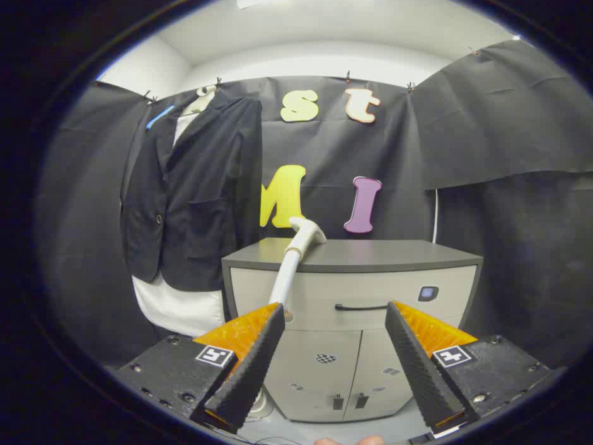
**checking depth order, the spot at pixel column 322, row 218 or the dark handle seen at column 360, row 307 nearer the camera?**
The dark handle seen at column 360, row 307

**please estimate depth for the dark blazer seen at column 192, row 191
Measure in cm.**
44.6 cm

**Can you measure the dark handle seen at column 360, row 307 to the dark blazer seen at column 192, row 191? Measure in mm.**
475 mm

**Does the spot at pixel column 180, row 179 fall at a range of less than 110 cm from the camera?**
Yes

